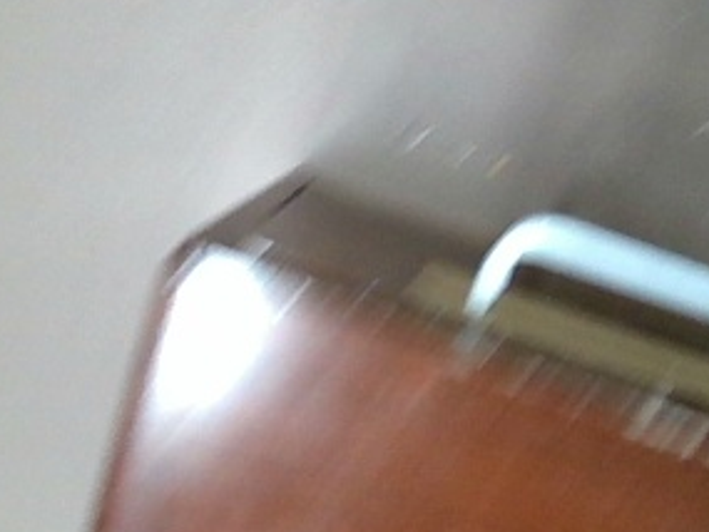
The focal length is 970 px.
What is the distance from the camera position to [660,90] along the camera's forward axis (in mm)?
452

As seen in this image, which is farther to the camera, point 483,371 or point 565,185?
point 565,185

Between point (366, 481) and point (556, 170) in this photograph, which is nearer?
point (366, 481)

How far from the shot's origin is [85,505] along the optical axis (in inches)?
20.63

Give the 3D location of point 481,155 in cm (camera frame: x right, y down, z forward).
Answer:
(6.2, -5.4, 46.6)

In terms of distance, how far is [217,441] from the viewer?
0.284 meters

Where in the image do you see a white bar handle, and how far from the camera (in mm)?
[707,289], 330 mm

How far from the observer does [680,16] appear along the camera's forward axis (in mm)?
444

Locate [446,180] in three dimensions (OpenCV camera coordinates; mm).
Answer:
(45, -42, 470)

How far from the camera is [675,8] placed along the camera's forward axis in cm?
44.4

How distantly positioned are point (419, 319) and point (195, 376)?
0.218 ft

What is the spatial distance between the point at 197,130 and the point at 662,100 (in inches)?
8.87

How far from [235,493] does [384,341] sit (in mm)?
65

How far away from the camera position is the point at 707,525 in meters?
0.274

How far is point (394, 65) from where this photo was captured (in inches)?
18.19

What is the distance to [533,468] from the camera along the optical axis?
10.84 inches

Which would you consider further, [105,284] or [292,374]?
[105,284]

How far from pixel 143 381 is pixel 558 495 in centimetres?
12.5
